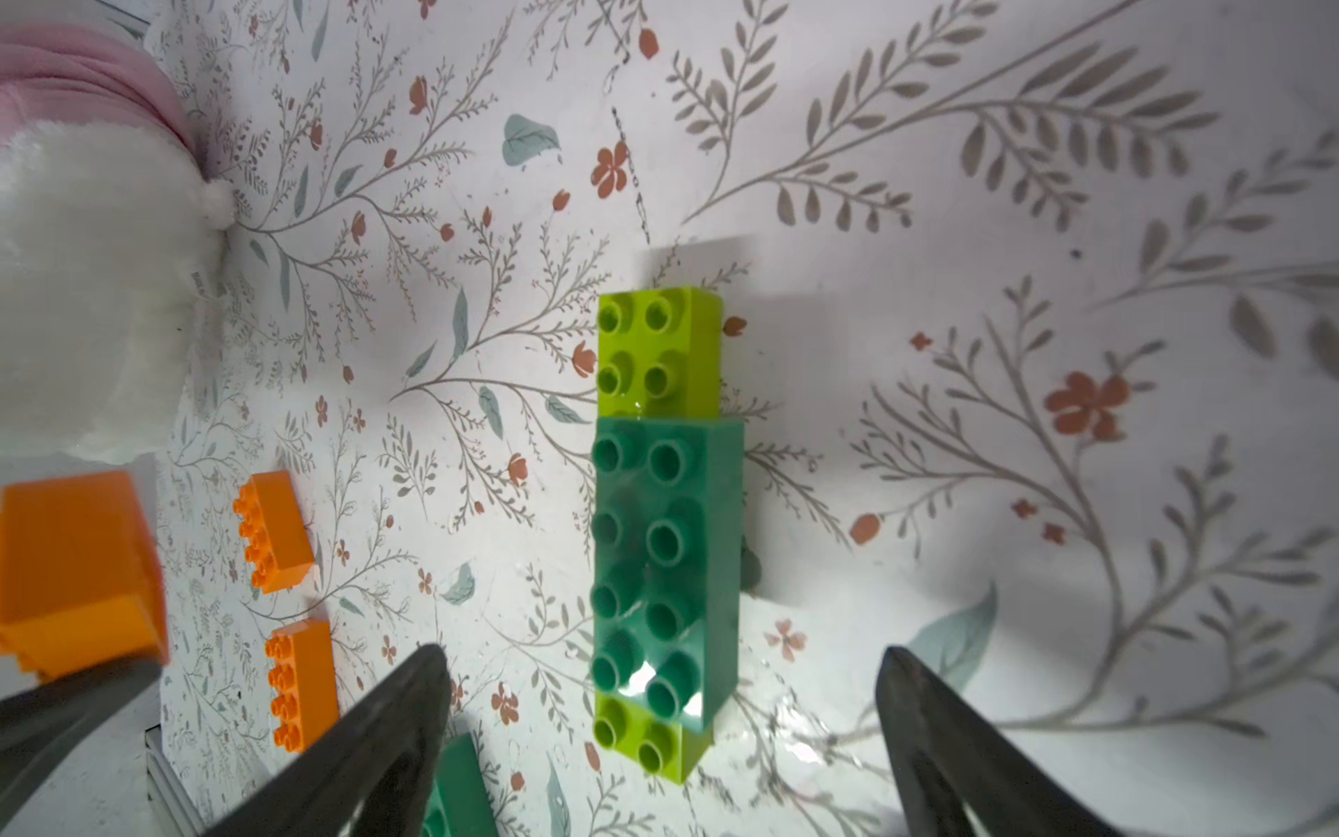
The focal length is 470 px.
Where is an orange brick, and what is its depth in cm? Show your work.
Position in the image: (272, 530)
Opposite edges: (257, 474), (287, 588)
Size in the image = sqrt((287 - 257)**2 + (588 - 474)**2) = 118 px
Physical size ~ 7.0 cm
Distance = focal length * physical size / size in the image = 470 * 7.0 / 118 = 27.9 cm
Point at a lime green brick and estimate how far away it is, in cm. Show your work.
Position in the image: (657, 376)
Opposite edges: (599, 351), (720, 353)
Size in the image = sqrt((720 - 599)**2 + (353 - 351)**2) = 121 px
Physical size ~ 3.5 cm
Distance = focal length * physical size / size in the image = 470 * 3.5 / 121 = 13.6 cm
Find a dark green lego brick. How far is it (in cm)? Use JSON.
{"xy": [667, 521], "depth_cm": 10.0}
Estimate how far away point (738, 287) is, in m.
0.136
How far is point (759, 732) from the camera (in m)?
0.137
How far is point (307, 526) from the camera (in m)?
0.299
